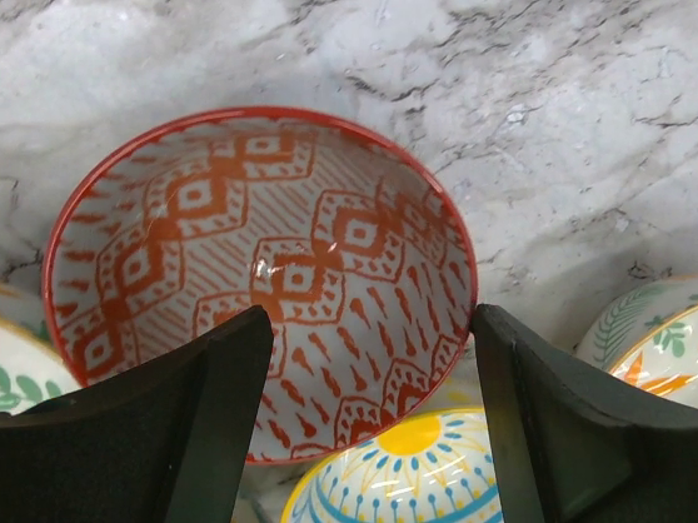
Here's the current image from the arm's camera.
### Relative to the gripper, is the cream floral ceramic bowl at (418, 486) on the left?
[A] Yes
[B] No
[B] No

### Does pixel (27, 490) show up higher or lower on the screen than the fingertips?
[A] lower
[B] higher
[A] lower

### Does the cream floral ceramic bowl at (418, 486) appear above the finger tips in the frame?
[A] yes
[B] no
[B] no

